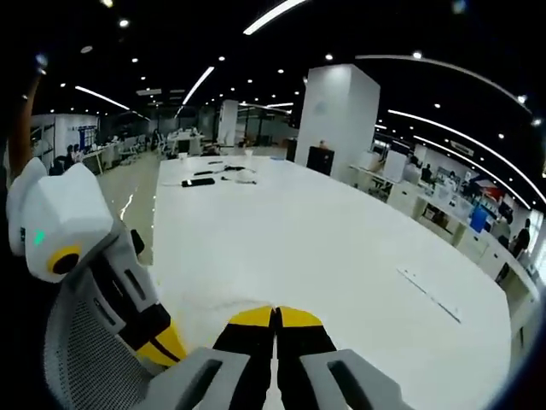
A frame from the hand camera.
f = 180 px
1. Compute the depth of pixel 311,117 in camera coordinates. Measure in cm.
255
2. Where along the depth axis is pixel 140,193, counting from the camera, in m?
2.40
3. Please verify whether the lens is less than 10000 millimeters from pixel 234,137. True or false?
true
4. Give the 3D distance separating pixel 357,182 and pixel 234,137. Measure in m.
4.33
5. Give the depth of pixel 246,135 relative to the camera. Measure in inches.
205
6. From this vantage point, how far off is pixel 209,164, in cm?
120
